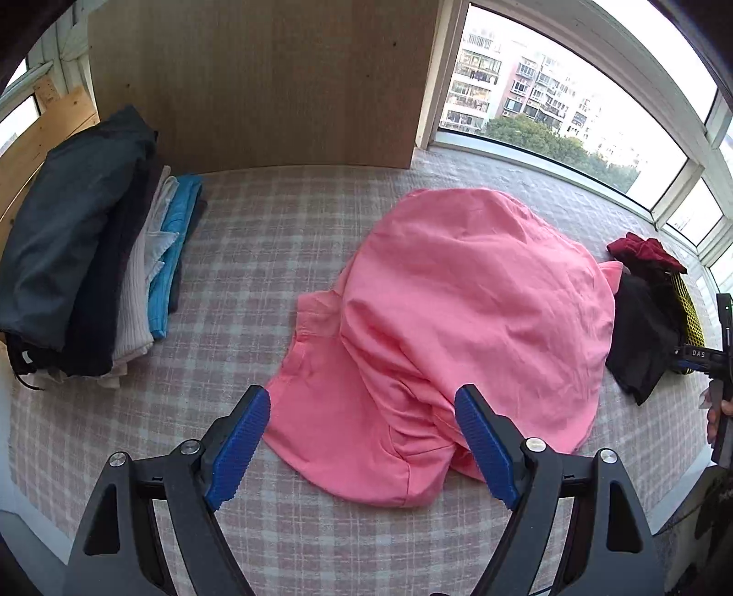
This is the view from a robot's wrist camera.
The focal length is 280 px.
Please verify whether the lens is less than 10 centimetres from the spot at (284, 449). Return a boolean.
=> False
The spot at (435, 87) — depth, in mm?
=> 346 millimetres.
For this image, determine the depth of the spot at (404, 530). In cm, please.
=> 18.4 centimetres.
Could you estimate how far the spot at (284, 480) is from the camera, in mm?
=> 198 millimetres.
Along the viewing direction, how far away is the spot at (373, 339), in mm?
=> 232 millimetres.
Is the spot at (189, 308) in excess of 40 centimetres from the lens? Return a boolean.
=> False
